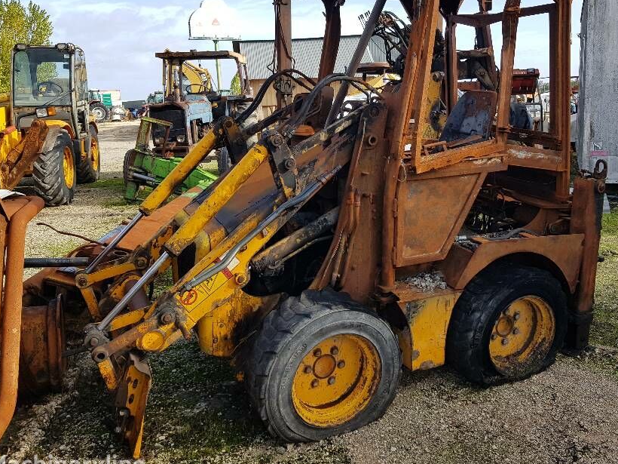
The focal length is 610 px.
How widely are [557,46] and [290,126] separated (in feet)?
6.05

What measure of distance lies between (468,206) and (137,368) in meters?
2.12

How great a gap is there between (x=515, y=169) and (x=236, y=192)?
7.11 feet

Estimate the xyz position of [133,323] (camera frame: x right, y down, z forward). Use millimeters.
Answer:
(-941, 490, 3332)

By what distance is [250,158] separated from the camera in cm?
332

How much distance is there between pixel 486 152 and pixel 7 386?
2.82 meters

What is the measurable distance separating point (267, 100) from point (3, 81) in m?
9.96

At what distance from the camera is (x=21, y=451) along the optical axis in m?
3.43

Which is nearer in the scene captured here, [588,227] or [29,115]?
[588,227]

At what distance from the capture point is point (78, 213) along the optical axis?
10.0 metres

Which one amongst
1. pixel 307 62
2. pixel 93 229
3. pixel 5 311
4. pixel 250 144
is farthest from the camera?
pixel 307 62

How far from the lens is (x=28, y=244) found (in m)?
8.03

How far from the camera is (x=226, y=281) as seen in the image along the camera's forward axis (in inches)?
129

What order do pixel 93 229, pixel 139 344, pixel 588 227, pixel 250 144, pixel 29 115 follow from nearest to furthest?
1. pixel 139 344
2. pixel 588 227
3. pixel 250 144
4. pixel 93 229
5. pixel 29 115

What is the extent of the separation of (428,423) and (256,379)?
3.55 ft

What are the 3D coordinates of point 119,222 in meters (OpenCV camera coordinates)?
(-2.84, -0.15, 9.25)

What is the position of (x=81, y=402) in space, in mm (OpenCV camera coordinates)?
(-1426, 1070, 3923)

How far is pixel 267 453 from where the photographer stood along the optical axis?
3328 mm

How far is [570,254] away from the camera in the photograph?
4.02m

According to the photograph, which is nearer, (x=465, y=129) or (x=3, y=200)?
(x=3, y=200)

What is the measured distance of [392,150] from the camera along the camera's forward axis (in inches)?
134

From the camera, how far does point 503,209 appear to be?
4.66 m

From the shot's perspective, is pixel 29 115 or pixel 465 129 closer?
pixel 465 129
